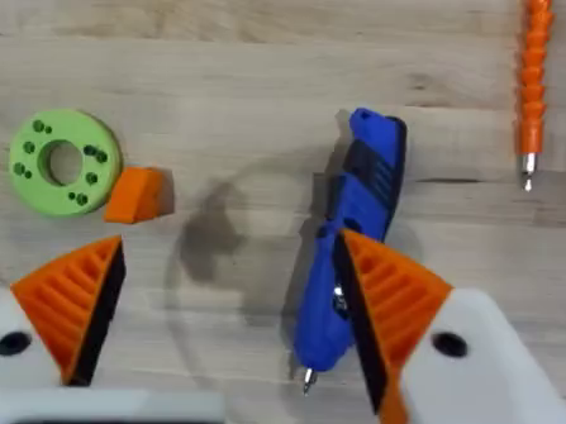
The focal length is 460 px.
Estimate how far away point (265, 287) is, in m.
0.390
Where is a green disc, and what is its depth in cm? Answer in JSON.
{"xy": [62, 125], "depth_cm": 37.3}
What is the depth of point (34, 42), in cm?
39.0
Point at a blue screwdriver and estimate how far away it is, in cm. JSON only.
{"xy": [366, 191], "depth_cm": 34.4}
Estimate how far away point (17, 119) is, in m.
0.395
